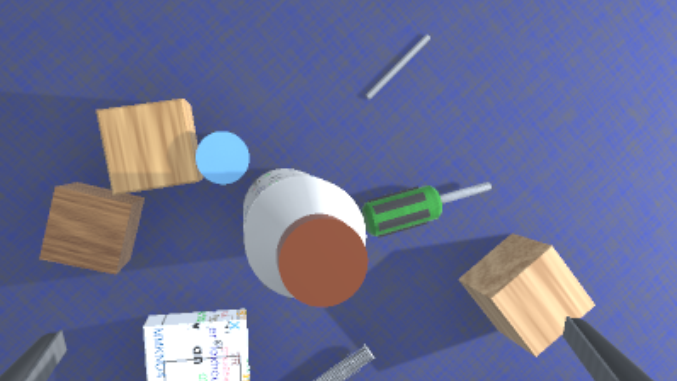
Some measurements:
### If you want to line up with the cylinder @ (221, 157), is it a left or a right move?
Pretty sure it's left.

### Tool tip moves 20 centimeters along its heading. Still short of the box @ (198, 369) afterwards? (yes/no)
No.

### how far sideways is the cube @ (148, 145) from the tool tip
It comes to 8.4 centimeters left.

